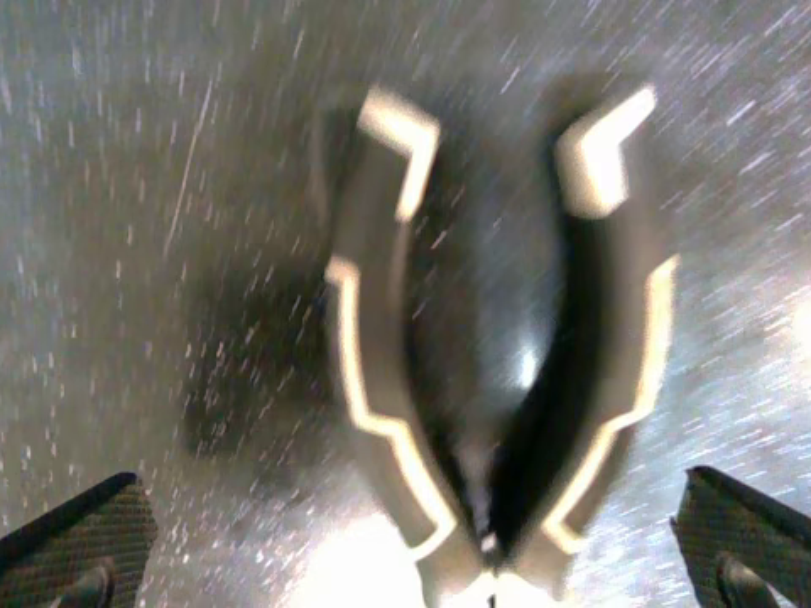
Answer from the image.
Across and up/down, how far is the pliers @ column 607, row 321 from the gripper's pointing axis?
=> 3.4 cm right, then 3.1 cm up.
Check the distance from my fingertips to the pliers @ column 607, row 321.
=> Approx. 4.8 cm.
